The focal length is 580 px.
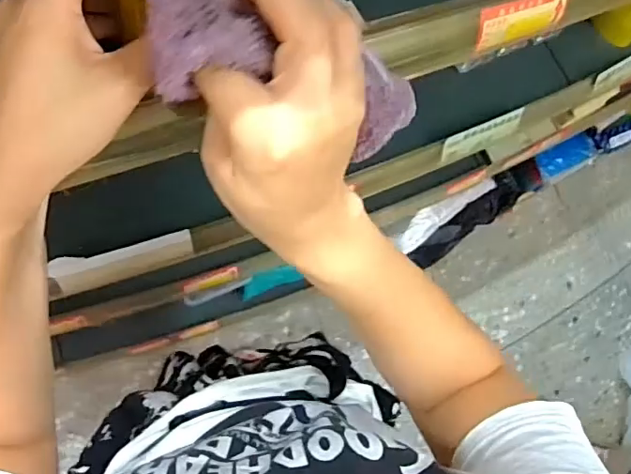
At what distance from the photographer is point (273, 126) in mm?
227

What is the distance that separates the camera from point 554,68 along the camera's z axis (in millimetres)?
797

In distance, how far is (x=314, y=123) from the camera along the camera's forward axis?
0.231m

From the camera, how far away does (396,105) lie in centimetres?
30.1

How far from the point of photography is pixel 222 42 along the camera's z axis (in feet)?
0.670

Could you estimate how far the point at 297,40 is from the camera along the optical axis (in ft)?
0.690
